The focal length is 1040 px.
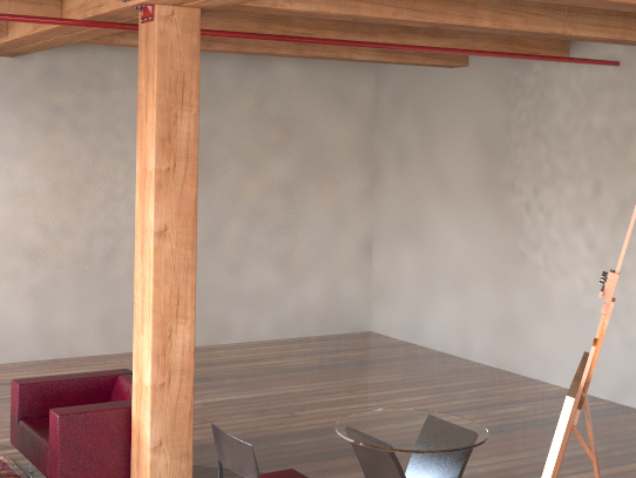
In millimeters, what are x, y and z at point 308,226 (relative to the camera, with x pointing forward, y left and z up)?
(12240, 119, 155)

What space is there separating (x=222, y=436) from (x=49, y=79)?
668 cm

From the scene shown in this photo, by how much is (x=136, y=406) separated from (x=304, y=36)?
2.95 metres

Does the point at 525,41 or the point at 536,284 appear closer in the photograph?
the point at 525,41

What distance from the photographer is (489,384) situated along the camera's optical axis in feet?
33.3

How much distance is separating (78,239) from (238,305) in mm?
2068

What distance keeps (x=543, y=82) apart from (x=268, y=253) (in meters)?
3.74

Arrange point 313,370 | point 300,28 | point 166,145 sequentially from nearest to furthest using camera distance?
point 166,145 → point 300,28 → point 313,370

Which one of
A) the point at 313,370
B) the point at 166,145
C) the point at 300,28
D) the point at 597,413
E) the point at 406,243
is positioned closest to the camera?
the point at 166,145

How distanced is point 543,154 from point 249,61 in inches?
138

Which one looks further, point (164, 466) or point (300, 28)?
point (300, 28)

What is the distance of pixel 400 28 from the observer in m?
8.79

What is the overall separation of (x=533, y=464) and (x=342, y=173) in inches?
215

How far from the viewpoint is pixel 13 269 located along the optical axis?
10.5 meters

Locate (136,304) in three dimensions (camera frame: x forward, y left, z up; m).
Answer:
(6.44, 1.12, -0.40)

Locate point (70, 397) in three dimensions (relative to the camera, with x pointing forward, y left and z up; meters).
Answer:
(7.31, 1.72, -1.10)

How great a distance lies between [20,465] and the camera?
730 cm

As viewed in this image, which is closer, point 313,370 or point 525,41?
point 525,41

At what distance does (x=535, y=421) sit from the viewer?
29.1 ft

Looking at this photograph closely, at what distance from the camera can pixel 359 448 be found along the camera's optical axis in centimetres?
505

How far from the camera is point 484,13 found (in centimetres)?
738

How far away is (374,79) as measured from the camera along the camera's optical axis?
12559 mm

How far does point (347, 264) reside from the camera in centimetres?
1259
